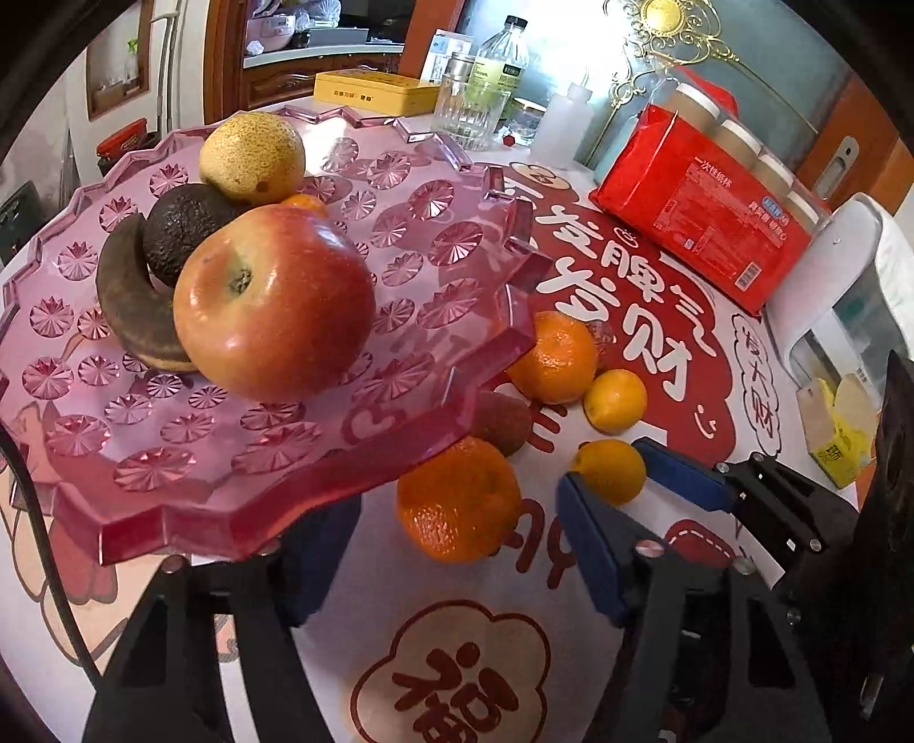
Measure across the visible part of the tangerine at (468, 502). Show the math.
Real span ≈ 4.2 cm
Opposite edges: (410, 538), (515, 474)
Apparent span = sqrt((515 - 410)^2 + (538 - 474)^2) = 123 px
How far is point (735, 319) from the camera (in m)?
0.33
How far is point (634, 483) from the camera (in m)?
0.14
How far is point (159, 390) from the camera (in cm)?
11.6
